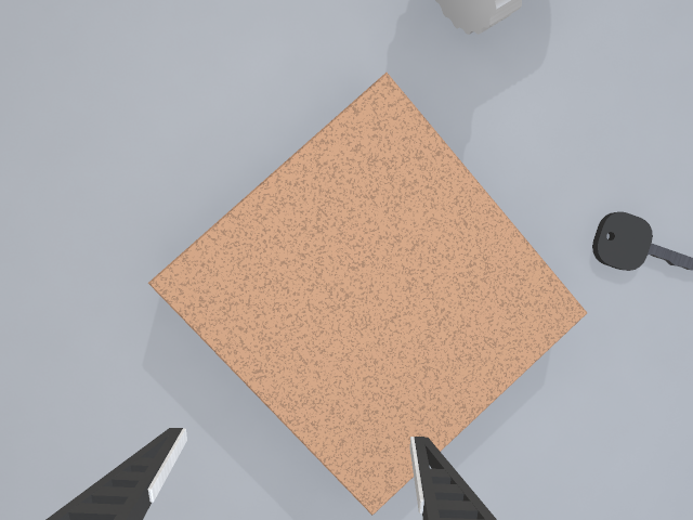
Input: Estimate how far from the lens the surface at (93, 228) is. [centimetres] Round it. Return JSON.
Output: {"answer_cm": 18}
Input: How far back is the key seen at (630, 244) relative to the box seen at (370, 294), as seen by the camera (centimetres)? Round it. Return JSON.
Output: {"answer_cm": 3}
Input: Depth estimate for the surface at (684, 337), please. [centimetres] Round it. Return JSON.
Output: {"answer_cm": 21}
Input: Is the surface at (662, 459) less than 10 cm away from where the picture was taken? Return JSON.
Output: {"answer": false}
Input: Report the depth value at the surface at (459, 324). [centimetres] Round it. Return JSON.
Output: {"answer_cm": 18}
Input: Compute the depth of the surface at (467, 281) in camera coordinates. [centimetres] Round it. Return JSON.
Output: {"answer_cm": 18}
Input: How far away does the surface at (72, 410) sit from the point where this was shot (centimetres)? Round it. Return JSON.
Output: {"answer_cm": 18}
